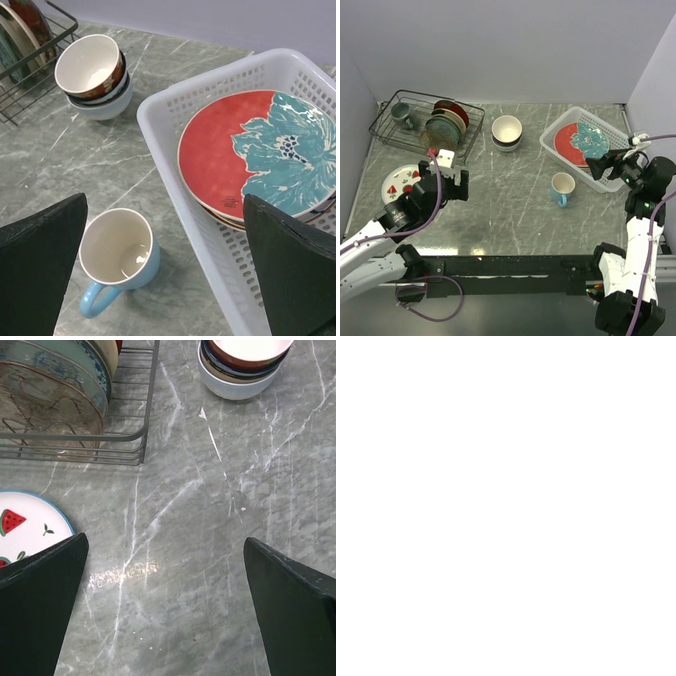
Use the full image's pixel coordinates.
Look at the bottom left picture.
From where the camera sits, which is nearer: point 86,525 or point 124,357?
point 86,525

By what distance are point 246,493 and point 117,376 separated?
281 millimetres

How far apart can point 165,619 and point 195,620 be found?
1.39 inches

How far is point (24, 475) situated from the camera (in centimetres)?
39.6

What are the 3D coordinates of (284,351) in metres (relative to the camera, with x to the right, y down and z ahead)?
(0.138, -0.187, 0.320)

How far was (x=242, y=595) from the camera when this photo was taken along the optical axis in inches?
13.07

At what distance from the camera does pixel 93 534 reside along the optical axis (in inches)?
14.34

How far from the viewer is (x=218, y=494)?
1.234ft

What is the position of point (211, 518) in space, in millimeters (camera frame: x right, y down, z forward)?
(59, 14, 366)

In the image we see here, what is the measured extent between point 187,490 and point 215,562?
0.341 ft

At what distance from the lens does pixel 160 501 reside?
37.6cm

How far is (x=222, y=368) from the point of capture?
13.62 inches

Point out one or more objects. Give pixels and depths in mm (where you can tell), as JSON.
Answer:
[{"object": "grey table", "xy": [182, 620], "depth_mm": 325}, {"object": "black wire rack", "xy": [58, 451]}]

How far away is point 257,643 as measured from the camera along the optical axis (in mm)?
314

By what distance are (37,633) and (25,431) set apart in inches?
13.86

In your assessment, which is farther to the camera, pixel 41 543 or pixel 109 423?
pixel 109 423

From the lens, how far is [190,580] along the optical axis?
0.340 meters

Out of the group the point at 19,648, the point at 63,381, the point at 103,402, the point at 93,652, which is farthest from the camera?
the point at 103,402
